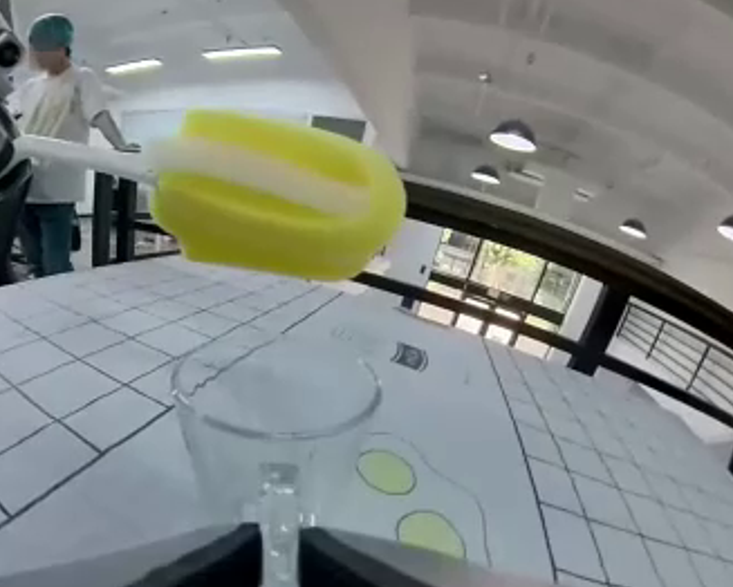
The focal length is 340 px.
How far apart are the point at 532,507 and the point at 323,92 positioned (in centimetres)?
514.2

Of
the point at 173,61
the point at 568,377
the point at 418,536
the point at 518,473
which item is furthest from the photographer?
the point at 173,61

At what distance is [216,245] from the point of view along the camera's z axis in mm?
109

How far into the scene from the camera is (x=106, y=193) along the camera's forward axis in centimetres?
95.7

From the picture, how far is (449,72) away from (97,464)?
5358 millimetres

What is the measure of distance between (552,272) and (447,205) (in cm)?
579.6

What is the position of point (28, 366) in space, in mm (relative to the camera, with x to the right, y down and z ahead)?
(-289, 52, 194)

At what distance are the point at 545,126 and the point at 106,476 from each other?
19.475ft

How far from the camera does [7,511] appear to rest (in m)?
0.08

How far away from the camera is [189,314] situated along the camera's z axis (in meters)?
0.40

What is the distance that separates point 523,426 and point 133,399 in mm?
387

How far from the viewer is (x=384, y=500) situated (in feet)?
0.64

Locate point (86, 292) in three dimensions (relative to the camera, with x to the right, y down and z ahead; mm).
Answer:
(-397, -18, 383)

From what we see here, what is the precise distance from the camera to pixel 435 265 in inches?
257.90

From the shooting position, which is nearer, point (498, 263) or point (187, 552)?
point (187, 552)

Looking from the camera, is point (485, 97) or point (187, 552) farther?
point (485, 97)

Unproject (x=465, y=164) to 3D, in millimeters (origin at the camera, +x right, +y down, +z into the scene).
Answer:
(1718, -2197, 5915)

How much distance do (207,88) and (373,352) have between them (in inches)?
225.89

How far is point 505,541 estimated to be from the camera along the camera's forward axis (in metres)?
0.19

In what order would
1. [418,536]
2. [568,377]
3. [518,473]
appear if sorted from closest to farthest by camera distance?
[418,536], [518,473], [568,377]

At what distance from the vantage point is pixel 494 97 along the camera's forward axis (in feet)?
14.93

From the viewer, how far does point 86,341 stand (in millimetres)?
264

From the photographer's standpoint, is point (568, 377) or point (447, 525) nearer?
point (447, 525)
